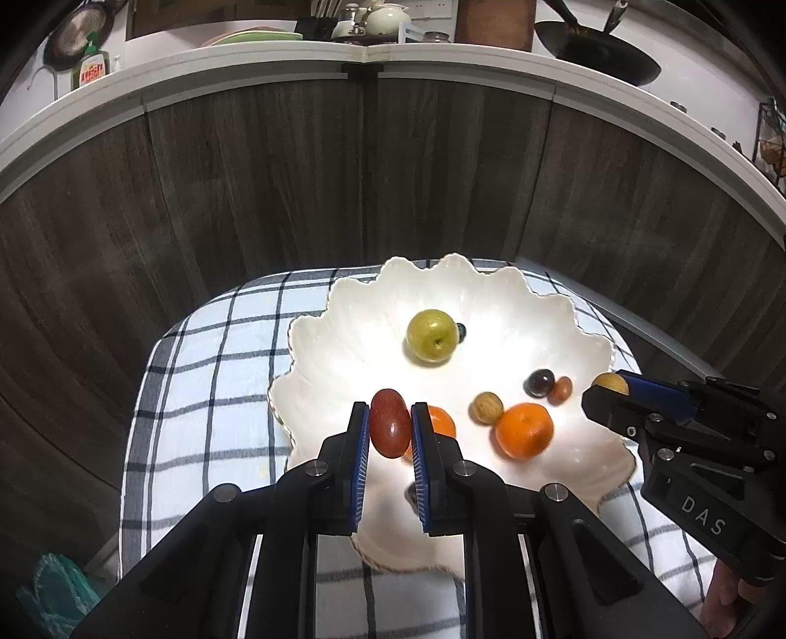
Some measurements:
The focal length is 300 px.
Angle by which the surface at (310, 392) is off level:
56 degrees
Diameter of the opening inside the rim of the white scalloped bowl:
26 centimetres
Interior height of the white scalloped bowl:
6 centimetres
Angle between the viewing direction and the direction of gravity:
47 degrees
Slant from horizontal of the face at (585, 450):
56 degrees
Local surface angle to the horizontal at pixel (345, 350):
52 degrees
